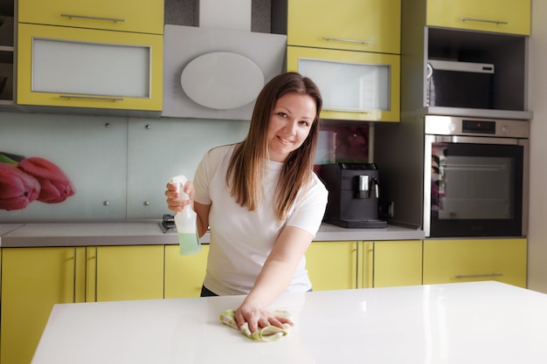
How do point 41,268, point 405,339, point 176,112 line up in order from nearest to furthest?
point 405,339 → point 41,268 → point 176,112

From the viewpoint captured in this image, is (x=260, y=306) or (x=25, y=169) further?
(x=25, y=169)

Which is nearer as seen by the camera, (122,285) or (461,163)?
(122,285)

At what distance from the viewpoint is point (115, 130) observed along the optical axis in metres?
2.67

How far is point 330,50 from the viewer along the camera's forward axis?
2.60 m

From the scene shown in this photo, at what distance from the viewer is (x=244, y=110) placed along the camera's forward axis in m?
2.55

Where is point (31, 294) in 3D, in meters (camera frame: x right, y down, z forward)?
(-0.96, 0.45, 2.03)

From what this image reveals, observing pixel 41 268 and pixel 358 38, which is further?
pixel 358 38

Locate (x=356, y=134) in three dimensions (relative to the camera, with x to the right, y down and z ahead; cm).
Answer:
(49, -28, 300)

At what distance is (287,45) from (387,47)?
56cm

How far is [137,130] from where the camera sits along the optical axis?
270cm

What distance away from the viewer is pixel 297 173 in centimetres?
147

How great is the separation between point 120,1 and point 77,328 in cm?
179

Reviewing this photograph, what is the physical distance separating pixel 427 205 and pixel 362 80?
724 mm

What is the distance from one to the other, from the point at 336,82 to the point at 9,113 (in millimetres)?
1643

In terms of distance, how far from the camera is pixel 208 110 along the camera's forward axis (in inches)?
99.2

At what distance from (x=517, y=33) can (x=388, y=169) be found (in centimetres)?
97

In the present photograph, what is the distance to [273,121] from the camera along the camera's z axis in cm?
141

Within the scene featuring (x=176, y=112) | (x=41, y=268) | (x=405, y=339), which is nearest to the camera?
(x=405, y=339)

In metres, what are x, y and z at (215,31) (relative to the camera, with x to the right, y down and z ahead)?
(-0.28, -0.73, 2.48)

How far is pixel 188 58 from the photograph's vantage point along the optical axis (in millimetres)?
2449

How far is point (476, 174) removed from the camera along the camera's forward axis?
104 inches

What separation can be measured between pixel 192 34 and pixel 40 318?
55.8 inches
